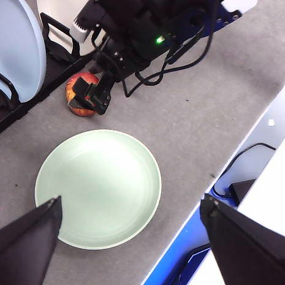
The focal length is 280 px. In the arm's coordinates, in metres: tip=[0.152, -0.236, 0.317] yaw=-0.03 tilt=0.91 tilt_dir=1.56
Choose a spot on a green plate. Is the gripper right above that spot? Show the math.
Green plate: at (98, 188)
Where the gripper would land: (140, 281)
Error right in the picture ≈ -0.067 m
Error up in the picture ≈ 0.139 m
Picture right, in the arm's axes = (cos(yaw), sin(yaw)) = (cos(-0.03), sin(-0.03)) = (1.000, -0.030)
Picture up, in the arm's axes = (-sin(yaw), cos(yaw)) = (0.030, 1.000)
Move = error right * picture right + error up * picture up = -0.067 * (1.000, -0.030) + 0.139 * (0.030, 1.000) = (-0.063, 0.141) m
New position = tip + move = (0.152, -0.236) + (-0.063, 0.141) = (0.089, -0.095) m
Distance to move = sqrt((-0.063)^2 + 0.141^2) = 0.154 m
Lined up (within 0.02 m)? 0.154 >= 0.02, so no
